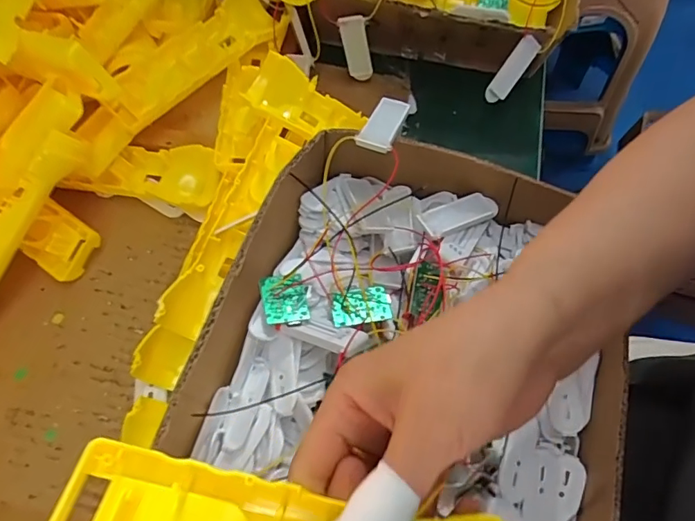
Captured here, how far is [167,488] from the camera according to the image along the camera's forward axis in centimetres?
18.8

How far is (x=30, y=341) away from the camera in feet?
1.204

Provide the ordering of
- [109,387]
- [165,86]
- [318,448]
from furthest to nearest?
1. [165,86]
2. [109,387]
3. [318,448]

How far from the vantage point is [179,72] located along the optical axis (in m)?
0.404

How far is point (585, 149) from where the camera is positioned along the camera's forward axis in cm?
120.9

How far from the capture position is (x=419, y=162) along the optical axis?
329 mm

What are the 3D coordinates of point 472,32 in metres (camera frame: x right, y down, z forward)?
(0.105, -0.191, 0.412)

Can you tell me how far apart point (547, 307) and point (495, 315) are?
2.0cm

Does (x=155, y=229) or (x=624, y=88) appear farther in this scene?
(x=624, y=88)

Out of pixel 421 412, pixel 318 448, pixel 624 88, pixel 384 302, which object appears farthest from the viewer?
pixel 624 88

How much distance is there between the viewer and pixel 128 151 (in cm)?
40.4

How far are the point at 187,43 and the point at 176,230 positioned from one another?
0.154m

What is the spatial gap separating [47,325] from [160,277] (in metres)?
0.084

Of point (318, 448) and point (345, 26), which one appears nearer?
point (318, 448)

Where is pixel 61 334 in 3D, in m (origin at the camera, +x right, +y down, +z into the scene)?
(-0.203, 0.053, 0.366)

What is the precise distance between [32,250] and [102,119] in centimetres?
11.0

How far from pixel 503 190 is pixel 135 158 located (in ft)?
0.935

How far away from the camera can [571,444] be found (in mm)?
285

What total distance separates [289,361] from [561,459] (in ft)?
0.550

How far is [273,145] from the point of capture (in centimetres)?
35.7

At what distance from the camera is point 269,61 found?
0.387 metres

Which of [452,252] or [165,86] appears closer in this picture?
[452,252]

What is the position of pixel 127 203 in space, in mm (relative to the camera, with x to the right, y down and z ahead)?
(-175, -46, 407)
